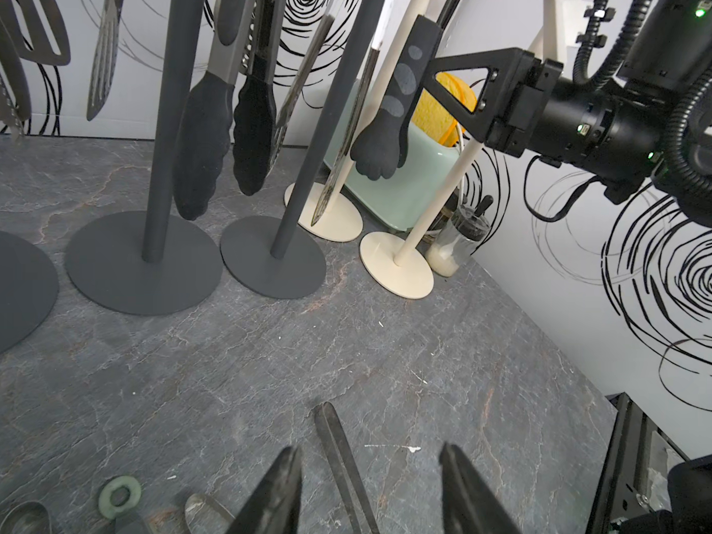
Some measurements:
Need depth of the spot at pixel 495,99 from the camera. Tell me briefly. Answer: Around 0.267 meters.
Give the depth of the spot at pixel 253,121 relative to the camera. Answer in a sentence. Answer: I'd say 0.254 meters.
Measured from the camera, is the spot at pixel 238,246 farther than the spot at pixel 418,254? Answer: no
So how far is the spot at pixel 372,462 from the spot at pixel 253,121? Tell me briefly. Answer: Around 0.306 meters, point to point.
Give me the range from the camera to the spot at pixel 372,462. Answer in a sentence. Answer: I'd estimate 0.337 meters.
